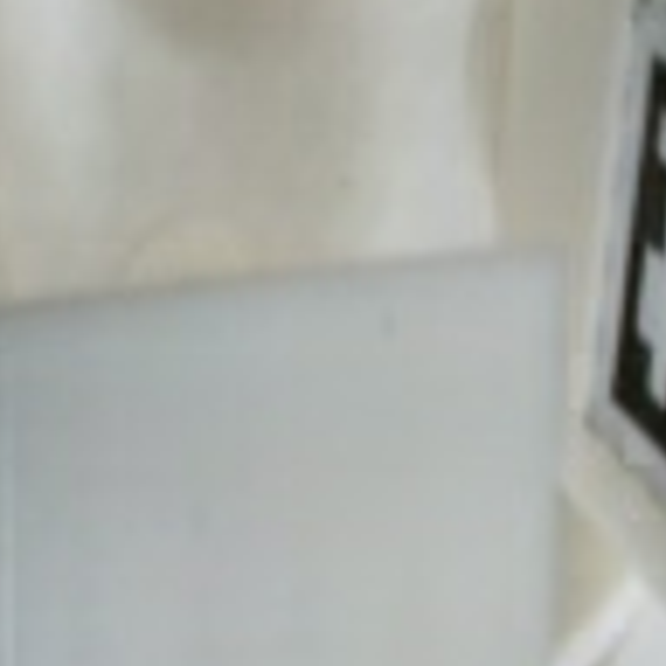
what's the real distance the point at <371, 3> to the point at <565, 135>
A rough figure will do.
Answer: 34mm
Please report the distance between the lens and the point at <280, 211>. A rough figure will do.
Answer: 147mm
Check which of the point at <371, 3> and the point at <620, 211> is farther from the camera.
Answer: the point at <371, 3>
Does the point at <391, 45> or the point at <572, 169> sit farther from the camera?
Answer: the point at <391, 45>
